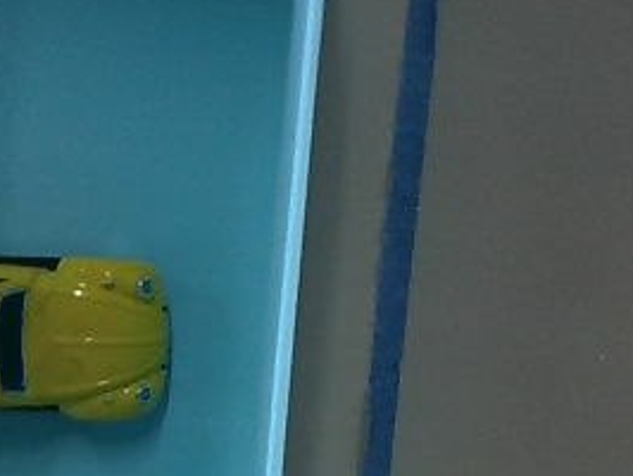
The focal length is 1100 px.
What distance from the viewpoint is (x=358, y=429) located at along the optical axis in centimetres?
34.9

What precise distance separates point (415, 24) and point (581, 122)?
60 mm

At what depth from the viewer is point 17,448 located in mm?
358

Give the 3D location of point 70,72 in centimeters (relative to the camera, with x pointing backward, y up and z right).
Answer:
(-35.6, 5.0, -7.5)

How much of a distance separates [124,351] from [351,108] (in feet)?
0.33

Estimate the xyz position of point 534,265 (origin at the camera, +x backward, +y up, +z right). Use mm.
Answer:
(-344, -8, 69)

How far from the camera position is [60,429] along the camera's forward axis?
357 millimetres

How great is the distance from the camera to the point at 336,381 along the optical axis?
0.35 m

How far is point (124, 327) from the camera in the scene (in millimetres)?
333

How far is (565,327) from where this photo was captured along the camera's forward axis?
1.124 ft

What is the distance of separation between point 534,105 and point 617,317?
0.234 feet

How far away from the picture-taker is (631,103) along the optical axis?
34.1 cm

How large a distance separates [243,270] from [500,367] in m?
0.09

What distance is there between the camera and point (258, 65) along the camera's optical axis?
0.35 metres

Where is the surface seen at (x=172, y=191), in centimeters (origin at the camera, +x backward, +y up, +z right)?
(-35.4, 1.4, -4.5)

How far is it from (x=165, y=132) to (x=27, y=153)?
0.04 meters

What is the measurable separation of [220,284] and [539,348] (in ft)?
0.34

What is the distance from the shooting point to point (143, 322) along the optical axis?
1.104 feet
